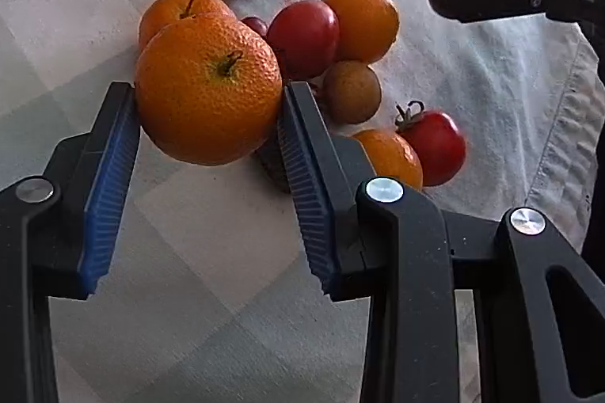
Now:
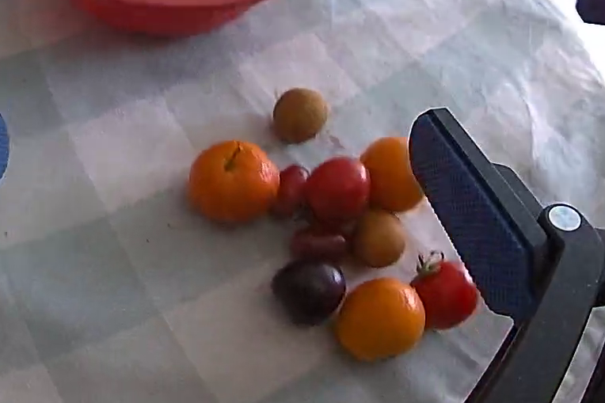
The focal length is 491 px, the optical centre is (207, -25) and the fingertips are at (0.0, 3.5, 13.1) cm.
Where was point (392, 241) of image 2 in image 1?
[370, 91]
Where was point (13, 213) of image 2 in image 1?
out of view
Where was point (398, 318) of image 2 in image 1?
[397, 174]
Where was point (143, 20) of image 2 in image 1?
out of view
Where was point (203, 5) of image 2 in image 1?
out of view
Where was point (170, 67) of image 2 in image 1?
out of view
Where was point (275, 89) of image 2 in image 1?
out of view
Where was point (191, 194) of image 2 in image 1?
[143, 55]
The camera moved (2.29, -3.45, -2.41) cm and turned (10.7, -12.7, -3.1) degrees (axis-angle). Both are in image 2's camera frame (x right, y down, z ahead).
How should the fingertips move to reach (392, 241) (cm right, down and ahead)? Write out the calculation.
Same point in image 1: (370, 91)
Lens distortion: too large to triangulate
Estimated depth ≈ 19.9 cm
Right of the camera ≈ 8.9 cm
Down from the camera ≈ 12.9 cm
From the fingertips = (right, down, depth) - fingertips = (8.9, 12.9, 19.9) - (0.0, 3.5, 13.1) = (8.9, 9.4, 6.8) cm
Between the fingers? no
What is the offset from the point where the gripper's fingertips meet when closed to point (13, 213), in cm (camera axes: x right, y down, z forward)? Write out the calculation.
Same point in image 1: out of view, so can't triangulate
Estimated depth ≈ 20.6 cm
Right of the camera ≈ -9.5 cm
Down from the camera ≈ 11.6 cm
From the fingertips = (right, down, depth) - fingertips = (-9.5, 11.6, 20.6) - (0.0, 3.5, 13.1) = (-9.5, 8.1, 7.5) cm
Between the fingers? no
